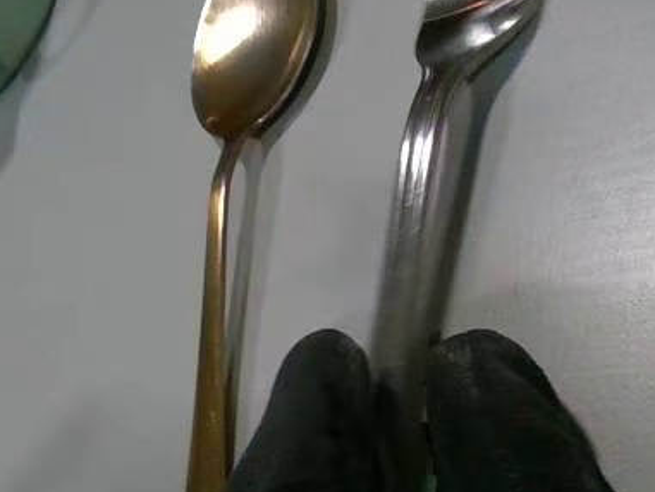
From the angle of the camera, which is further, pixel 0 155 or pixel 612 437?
pixel 0 155

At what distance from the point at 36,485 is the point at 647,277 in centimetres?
14.4

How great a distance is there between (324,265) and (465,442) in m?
0.058

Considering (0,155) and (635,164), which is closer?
(635,164)

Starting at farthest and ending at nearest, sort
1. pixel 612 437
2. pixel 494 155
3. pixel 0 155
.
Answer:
pixel 0 155 → pixel 494 155 → pixel 612 437

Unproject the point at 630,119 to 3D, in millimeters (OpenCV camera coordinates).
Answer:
(45, -19, 103)

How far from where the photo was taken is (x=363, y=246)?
4.80 inches

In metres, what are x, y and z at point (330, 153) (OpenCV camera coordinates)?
(0.001, -0.018, 0.139)

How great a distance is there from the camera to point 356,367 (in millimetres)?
90

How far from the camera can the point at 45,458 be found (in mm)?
167

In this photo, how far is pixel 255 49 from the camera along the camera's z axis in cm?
15.7

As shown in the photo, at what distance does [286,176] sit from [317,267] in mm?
26

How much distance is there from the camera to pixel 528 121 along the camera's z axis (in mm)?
113

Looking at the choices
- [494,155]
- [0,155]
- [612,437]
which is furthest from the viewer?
[0,155]

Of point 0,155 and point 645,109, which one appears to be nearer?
point 645,109

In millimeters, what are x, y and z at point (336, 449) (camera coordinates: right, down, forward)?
(1, 21, 70)

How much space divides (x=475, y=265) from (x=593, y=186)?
21 millimetres

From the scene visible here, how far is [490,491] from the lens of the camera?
66 mm

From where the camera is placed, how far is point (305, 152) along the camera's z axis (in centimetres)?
14.4

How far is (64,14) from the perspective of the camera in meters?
0.287

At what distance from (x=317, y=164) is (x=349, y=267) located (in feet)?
0.091

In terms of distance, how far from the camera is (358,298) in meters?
0.118
